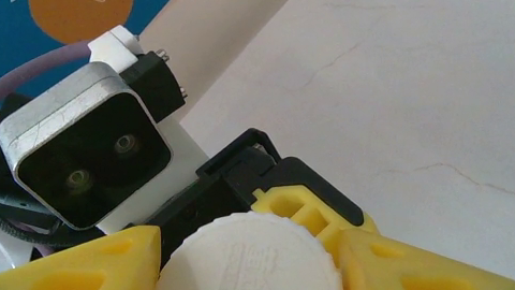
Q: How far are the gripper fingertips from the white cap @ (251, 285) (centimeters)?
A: 1.4 cm
